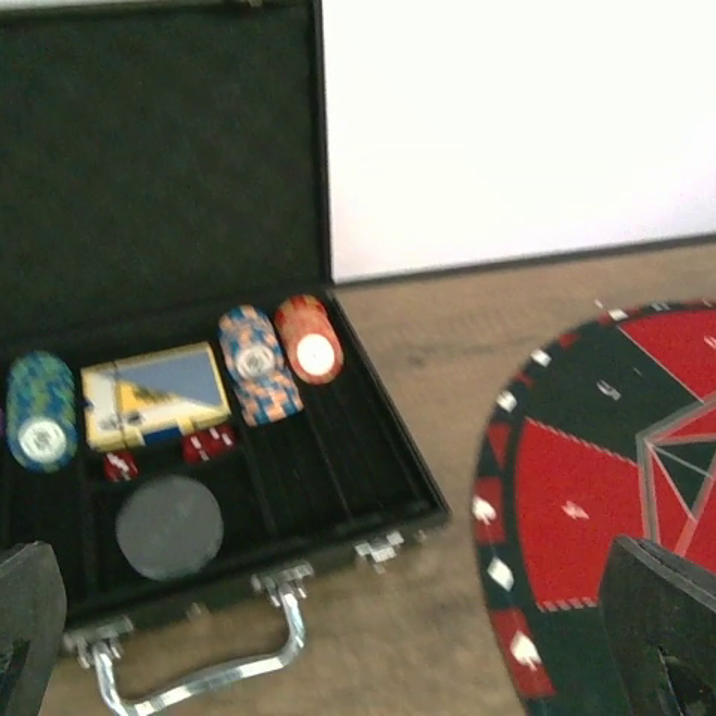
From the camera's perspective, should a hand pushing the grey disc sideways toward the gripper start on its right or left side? left
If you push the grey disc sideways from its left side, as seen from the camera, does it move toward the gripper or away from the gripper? toward the gripper
